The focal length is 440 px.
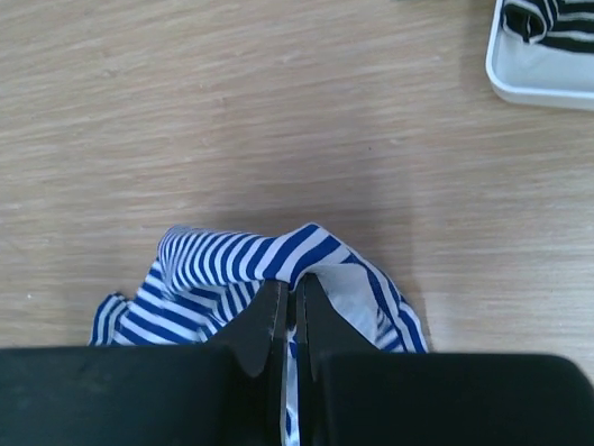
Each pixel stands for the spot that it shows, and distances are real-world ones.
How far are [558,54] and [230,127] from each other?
8.33 inches

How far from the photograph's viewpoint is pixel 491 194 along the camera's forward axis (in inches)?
10.44

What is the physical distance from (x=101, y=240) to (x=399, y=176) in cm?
25.0

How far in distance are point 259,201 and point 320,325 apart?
0.756ft

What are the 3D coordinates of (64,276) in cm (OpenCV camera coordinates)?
(-20.4, 4.7, 38.6)

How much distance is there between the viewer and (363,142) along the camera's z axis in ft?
0.96

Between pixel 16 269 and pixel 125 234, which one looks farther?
pixel 16 269

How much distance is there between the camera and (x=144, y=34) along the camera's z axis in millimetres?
352

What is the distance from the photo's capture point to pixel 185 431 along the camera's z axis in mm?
32

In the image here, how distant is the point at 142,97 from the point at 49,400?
0.36 metres

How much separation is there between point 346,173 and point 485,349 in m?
0.14

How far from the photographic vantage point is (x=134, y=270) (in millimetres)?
359

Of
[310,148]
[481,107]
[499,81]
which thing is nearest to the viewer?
[499,81]

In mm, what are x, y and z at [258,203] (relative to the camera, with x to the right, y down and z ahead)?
(-28, -14, 319)

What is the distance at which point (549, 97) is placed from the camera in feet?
0.70

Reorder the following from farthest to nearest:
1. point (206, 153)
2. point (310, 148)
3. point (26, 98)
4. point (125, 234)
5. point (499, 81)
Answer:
point (26, 98), point (125, 234), point (206, 153), point (310, 148), point (499, 81)

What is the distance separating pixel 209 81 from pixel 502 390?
332mm

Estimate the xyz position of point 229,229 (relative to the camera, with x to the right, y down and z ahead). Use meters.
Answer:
(-0.050, 0.005, 0.328)

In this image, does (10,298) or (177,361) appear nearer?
(177,361)

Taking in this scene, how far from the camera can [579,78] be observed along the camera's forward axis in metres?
0.23

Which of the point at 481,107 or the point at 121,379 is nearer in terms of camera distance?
the point at 121,379

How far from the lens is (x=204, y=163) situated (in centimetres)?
33.5

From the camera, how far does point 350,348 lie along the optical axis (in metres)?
0.08
